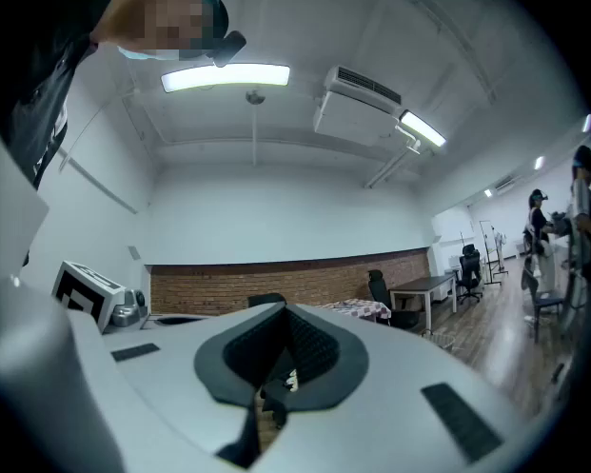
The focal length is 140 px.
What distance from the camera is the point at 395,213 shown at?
2.67m

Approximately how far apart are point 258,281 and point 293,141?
82.02 inches

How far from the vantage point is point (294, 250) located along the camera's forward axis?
76.47 inches

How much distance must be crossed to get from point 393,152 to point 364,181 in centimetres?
81.9

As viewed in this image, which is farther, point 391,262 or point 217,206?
point 391,262

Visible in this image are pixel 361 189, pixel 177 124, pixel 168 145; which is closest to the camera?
pixel 177 124

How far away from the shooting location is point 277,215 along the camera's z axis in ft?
6.62

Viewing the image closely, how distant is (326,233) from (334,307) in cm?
104.3

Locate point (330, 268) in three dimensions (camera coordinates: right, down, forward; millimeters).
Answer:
(537, 492, 2138)

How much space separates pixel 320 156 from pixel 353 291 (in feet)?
7.45

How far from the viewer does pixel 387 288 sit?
228.8cm

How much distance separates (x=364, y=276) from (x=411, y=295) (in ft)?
2.65

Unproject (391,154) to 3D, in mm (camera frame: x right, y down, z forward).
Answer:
(1878, -1579, 2307)

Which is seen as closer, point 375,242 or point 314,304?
point 314,304

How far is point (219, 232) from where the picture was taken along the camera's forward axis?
1.76 metres

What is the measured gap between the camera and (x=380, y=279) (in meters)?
2.02

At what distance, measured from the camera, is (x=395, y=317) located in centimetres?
143.1

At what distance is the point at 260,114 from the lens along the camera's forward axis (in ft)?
4.96

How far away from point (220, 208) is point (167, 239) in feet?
2.79

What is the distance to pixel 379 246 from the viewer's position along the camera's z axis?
2322 mm

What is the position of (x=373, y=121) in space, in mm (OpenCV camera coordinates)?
(914, -1321, 1296)

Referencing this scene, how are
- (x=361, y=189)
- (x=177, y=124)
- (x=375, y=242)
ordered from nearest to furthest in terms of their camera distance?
(x=177, y=124)
(x=375, y=242)
(x=361, y=189)
